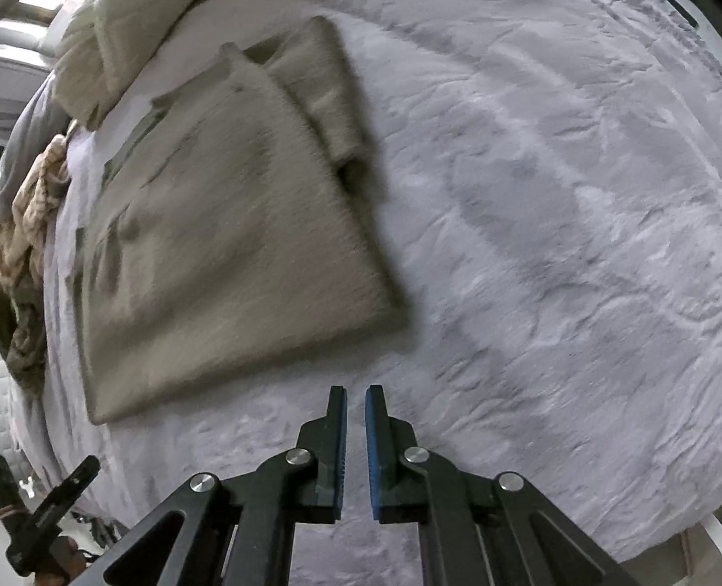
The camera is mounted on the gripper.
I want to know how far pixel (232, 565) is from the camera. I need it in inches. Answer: ~1.5 in
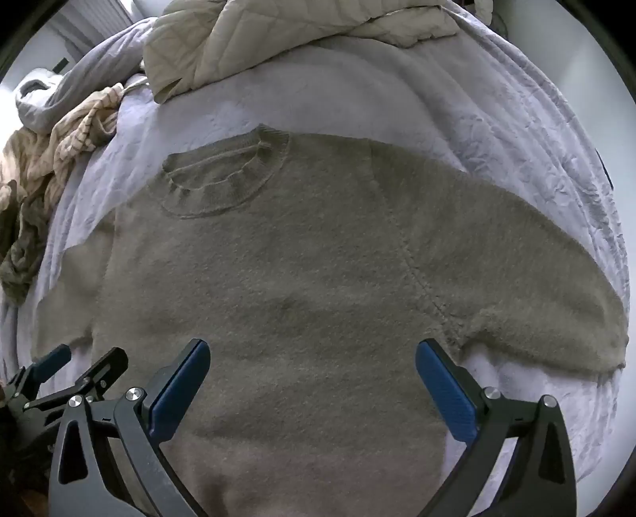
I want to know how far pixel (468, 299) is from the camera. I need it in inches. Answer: ~7.0 in
